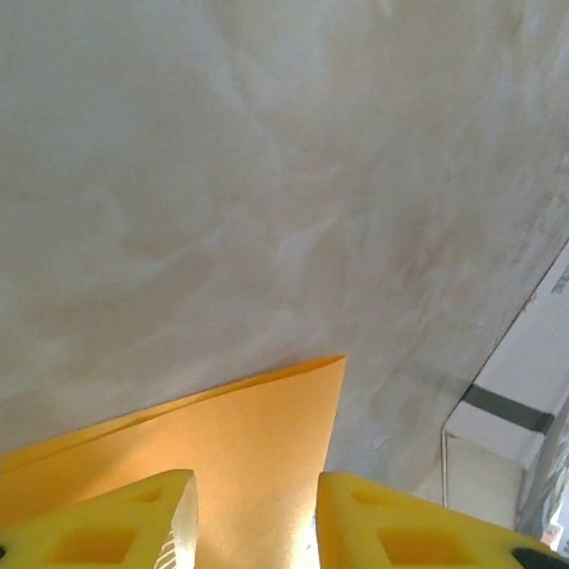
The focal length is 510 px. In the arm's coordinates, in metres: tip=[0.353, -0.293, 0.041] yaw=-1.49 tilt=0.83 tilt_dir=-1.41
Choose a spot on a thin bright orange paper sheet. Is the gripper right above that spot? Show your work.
Thin bright orange paper sheet: pixel (251, 436)
Spot straight below the gripper: (173, 440)
Error right in the image ≈ 0.025 m
Error up in the image ≈ -0.012 m
Image right, in the arm's axes = (cos(yaw), sin(yaw)) = (cos(-1.49), sin(-1.49)) = (0.081, -0.997)
Image up, in the arm's axes = (-sin(yaw), cos(yaw)) = (0.997, 0.081)
Move = error right × image right + error up × image up = 0.025 × (0.081, -0.997) + (-0.012) × (0.997, 0.081) = (-0.010, -0.026) m
Goal = tip + move = (0.353, -0.293) + (-0.010, -0.026) = (0.343, -0.319) m
Distance to move = √((-0.010)² + (-0.026)²) = 0.028 m
Lined up (within 0.02 m)? 0.028 ≥ 0.02, so no
